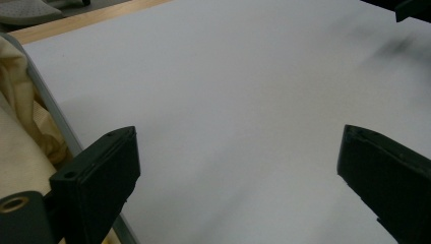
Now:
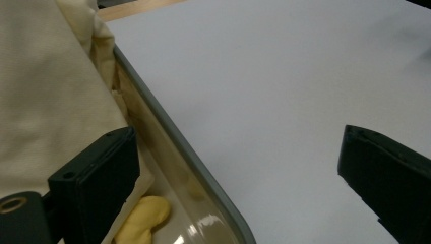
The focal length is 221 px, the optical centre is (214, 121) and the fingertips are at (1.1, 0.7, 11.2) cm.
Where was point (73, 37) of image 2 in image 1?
out of view
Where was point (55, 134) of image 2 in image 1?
out of view
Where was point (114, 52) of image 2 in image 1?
[28, 72]
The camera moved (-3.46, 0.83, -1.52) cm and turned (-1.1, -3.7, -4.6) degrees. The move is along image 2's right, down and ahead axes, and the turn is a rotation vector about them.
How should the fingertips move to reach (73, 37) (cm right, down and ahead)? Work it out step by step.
Match in image 1: out of view, so can't triangulate
Estimated depth ~ 12.3 cm
Right of the camera = (x - centre x) * depth / focal length = (73 - 214) * 12.3 / 221 = -7.8 cm
Down from the camera = (y - centre y) * depth / focal length = (37 - 121) * 12.3 / 221 = -4.7 cm
From the fingertips = (right, down, depth) - fingertips = (-7.8, -4.7, 12.3) - (1.1, 0.7, 11.2) = (-8.9, -5.4, 1.1) cm
Between the fingers? no
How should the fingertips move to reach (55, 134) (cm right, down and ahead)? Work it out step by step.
Match in image 1: out of view, so can't triangulate
Estimated depth ~ 12.0 cm
Right of the camera ~ -8.8 cm
Down from the camera ~ 0.7 cm
From the fingertips = (right, down, depth) - fingertips = (-8.8, 0.7, 12.0) - (1.1, 0.7, 11.2) = (-9.9, 0.0, 0.8) cm
Between the fingers? no
